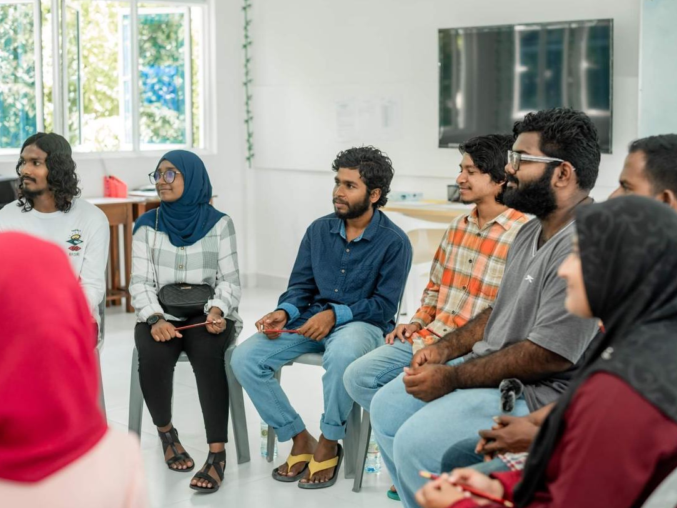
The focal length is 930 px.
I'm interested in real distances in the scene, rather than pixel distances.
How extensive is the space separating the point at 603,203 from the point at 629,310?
19 centimetres

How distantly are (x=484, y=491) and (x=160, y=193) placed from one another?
232cm

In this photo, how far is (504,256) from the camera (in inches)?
122

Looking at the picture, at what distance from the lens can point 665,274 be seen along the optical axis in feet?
4.93

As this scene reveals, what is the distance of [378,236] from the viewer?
3589mm

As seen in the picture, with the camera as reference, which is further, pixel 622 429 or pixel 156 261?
pixel 156 261

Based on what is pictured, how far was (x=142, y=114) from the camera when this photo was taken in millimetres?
7494

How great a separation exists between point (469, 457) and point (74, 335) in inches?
52.1

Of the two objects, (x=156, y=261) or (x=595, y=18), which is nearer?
(x=156, y=261)

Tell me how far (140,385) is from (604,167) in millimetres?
3206

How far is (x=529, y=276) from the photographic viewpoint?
2.57 meters

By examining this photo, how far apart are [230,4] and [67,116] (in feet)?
5.45

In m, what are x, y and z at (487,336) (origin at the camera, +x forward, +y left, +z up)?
(2.77, -0.45, -0.25)

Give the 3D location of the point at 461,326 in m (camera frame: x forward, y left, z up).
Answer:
(2.97, -0.39, -0.23)

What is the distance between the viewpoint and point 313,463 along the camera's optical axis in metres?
3.43

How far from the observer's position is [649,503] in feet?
4.79

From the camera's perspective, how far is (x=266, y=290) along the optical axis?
7671 mm

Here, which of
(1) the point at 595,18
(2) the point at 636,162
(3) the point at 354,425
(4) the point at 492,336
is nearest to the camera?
(2) the point at 636,162

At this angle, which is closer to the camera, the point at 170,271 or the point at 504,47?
the point at 170,271

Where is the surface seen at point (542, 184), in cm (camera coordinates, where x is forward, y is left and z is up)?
(259, -57, 19)

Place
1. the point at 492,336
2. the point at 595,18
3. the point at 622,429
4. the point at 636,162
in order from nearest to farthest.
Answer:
the point at 622,429 < the point at 636,162 < the point at 492,336 < the point at 595,18

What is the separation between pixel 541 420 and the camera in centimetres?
216

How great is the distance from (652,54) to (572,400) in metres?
4.16
